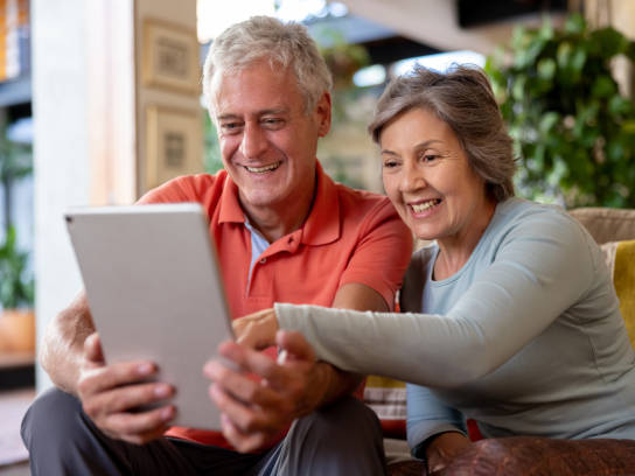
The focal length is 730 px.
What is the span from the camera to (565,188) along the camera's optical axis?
12.2ft

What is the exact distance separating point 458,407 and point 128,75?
8.46ft

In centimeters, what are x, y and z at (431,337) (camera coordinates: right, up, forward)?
(16, -14, 106)

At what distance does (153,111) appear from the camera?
11.5ft

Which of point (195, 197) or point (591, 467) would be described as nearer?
point (591, 467)

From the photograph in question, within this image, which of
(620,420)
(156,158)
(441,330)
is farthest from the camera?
(156,158)

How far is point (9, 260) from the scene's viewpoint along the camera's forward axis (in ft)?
21.5

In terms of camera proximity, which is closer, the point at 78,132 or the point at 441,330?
the point at 441,330

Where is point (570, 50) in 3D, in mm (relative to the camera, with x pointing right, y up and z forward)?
(1310, 971, 3782)

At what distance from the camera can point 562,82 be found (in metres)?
3.83

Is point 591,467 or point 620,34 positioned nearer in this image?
point 591,467

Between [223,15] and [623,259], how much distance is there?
3508 millimetres

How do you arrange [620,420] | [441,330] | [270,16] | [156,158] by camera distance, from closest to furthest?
[441,330], [620,420], [270,16], [156,158]

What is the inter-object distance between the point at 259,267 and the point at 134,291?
533mm

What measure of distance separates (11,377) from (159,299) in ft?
16.5

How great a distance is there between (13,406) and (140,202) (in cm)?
375

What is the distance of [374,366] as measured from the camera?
107 cm

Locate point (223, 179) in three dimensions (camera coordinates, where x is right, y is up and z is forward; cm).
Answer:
(-22, 14, 169)

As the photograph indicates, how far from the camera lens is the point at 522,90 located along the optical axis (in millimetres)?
3909

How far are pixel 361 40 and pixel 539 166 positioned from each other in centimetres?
360

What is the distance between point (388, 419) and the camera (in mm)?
1878

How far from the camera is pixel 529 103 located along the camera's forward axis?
3.96 m

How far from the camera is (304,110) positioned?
1531mm
